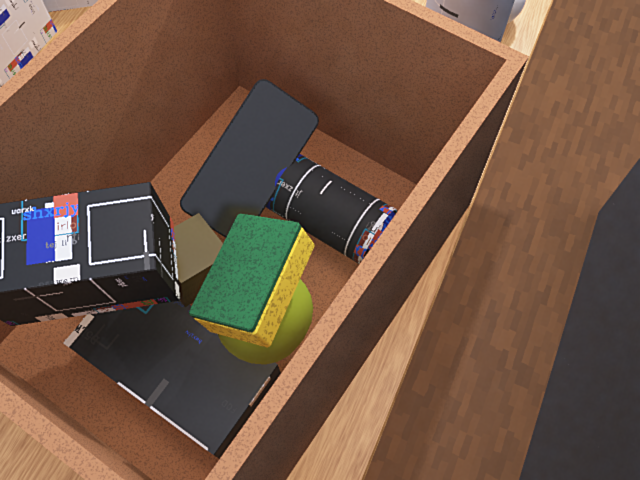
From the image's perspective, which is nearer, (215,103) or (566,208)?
(215,103)

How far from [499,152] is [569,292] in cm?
37.2

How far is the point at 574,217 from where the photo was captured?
150.2cm

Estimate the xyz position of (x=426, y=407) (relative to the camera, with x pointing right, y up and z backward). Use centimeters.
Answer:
(20.9, -32.9, -131.5)

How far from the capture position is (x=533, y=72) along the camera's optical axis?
66.45 inches

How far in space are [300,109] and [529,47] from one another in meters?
0.320

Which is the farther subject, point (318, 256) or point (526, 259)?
point (526, 259)

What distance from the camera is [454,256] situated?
146.0cm

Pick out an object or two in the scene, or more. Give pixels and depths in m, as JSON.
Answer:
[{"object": "phone", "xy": [249, 157], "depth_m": 0.623}, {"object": "sponge", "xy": [253, 279], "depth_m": 0.477}]

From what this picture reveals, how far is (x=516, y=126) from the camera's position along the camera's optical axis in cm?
161.4

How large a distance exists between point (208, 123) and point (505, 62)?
0.353m

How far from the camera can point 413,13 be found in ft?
1.669

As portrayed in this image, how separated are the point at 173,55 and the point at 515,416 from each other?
1.004m

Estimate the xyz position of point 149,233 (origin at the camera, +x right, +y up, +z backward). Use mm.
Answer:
(-116, 4, -454)

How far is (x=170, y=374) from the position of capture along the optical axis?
22.24 inches

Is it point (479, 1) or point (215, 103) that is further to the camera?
point (215, 103)

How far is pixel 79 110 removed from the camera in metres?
0.545

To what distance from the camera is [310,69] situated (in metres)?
0.646
